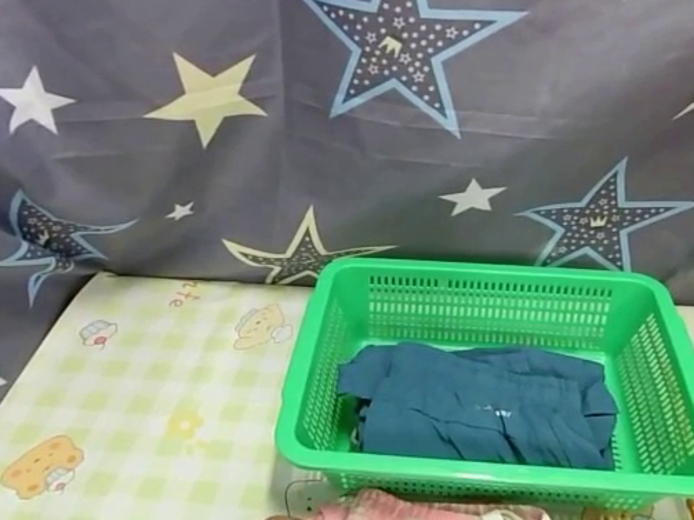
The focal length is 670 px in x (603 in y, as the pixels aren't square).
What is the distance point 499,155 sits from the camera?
607 mm

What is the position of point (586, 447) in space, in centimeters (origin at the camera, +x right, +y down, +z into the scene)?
(19.5, 16.9, 53.4)

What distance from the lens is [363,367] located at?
61.0 cm

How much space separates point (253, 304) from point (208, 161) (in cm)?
20.7

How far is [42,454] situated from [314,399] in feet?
0.889

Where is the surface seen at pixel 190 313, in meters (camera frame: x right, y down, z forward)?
(-0.182, 0.069, 0.804)

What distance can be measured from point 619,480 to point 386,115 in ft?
1.259

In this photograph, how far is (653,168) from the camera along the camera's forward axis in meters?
0.693

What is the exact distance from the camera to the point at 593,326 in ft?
2.282

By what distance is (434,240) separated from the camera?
2.437 feet

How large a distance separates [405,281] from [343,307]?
0.075m

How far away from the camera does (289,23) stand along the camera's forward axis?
59.4cm

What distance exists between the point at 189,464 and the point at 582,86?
1.684ft

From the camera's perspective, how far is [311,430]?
1.886 feet

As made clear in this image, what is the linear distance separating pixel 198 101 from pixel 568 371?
44.2 centimetres

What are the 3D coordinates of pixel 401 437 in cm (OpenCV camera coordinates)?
(4.6, 16.3, 55.5)

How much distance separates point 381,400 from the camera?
575 mm

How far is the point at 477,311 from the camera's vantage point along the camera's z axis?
2.357ft
